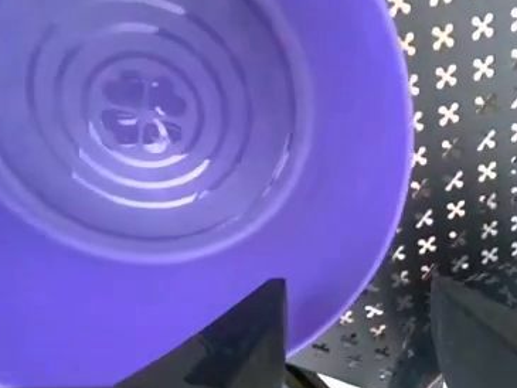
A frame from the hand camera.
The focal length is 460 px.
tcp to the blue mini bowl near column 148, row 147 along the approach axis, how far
38 mm

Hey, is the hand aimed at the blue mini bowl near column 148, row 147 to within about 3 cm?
no

